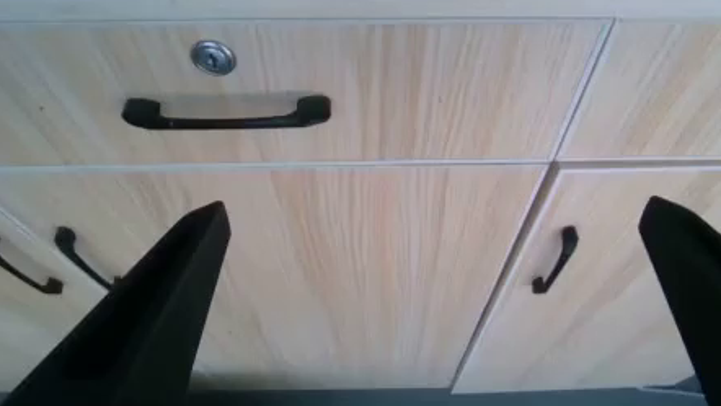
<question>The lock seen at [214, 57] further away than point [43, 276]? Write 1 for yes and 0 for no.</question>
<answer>0</answer>
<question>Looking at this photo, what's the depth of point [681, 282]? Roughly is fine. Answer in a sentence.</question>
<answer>The distance from the camera to point [681, 282] is 10 cm.</answer>
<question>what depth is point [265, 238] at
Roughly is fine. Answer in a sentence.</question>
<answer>Along the camera's viewing axis, point [265, 238] is 49 cm out.</answer>
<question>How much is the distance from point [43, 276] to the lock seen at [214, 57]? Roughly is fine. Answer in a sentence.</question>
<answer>The lock seen at [214, 57] lies at a distance from point [43, 276] of about 38 cm.</answer>
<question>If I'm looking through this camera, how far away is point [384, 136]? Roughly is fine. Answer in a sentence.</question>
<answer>The picture puts point [384, 136] at a depth of 37 cm.</answer>
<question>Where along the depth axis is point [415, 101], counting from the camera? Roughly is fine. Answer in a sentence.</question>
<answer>Seen from the camera, point [415, 101] lies at a depth of 34 cm.</answer>
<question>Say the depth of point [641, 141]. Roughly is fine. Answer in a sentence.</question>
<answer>From the lens, point [641, 141] is about 38 cm away.</answer>
